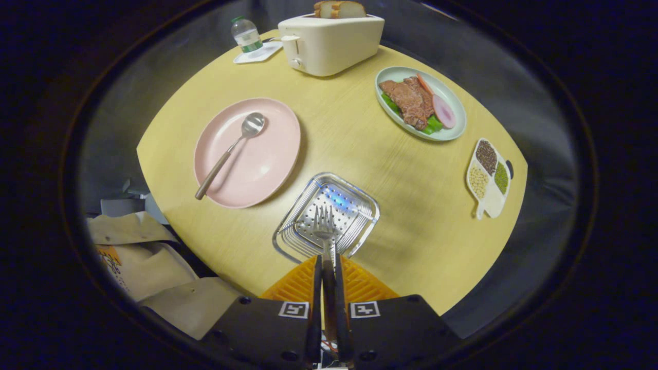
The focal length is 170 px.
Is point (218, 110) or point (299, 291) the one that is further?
point (218, 110)

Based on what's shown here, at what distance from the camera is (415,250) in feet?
0.833

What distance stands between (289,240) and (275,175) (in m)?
0.120

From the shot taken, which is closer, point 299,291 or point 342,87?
point 299,291

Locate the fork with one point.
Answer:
(324, 228)

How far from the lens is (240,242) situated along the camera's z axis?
263 mm

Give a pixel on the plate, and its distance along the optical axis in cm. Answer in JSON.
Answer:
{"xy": [267, 159], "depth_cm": 25.7}

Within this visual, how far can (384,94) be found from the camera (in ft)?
0.811

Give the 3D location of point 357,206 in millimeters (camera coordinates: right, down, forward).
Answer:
(38, 26, 250)

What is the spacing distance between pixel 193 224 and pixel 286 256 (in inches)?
9.07

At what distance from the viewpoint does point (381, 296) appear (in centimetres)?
7.8

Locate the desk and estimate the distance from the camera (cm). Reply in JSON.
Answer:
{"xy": [354, 133], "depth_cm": 26.4}

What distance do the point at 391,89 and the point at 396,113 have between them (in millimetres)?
57

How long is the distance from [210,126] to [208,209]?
7.36 inches

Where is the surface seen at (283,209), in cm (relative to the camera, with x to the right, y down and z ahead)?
(-7.8, 3.4, 26.1)

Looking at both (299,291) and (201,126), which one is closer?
(299,291)

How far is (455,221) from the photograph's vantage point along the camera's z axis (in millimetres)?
251

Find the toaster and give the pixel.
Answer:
[331,43]

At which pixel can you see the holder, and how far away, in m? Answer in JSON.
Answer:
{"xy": [360, 198], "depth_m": 0.251}

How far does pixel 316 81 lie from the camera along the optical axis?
26.8cm

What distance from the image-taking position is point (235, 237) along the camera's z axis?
0.864 ft

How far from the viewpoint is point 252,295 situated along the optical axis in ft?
0.849
